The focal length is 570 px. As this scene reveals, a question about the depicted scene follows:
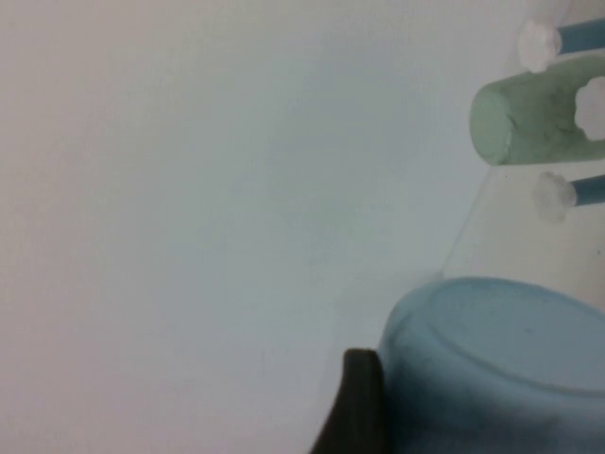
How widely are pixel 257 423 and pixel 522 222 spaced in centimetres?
47.3

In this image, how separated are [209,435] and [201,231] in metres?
0.390

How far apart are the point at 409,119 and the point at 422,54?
75mm

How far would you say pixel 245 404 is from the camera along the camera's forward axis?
80.7 centimetres

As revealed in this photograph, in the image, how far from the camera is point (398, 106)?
543 millimetres

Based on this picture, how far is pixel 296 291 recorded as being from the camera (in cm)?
69.2

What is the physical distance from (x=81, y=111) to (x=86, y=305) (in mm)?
228

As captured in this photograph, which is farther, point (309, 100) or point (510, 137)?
point (309, 100)

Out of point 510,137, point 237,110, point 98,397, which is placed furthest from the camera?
point 98,397

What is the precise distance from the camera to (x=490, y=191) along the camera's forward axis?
2.307 feet

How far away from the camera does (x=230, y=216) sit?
0.573 m

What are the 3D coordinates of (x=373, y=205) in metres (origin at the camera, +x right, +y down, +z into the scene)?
(0.089, -0.032, 0.643)

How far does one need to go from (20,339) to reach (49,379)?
0.076 m

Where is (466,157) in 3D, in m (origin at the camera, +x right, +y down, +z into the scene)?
(0.189, -0.084, 0.633)

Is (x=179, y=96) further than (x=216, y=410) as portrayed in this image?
No

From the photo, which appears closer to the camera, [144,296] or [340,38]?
[340,38]

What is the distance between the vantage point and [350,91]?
1.673 ft

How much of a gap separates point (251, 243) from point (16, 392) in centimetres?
31.0

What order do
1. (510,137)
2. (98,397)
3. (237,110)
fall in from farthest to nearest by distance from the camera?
(98,397) > (237,110) > (510,137)

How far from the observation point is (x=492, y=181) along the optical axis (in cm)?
69.6

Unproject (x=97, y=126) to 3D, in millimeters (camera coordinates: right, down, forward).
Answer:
(-156, -85, 457)

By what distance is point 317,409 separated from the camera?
2.887 ft

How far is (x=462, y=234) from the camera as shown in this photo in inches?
29.55
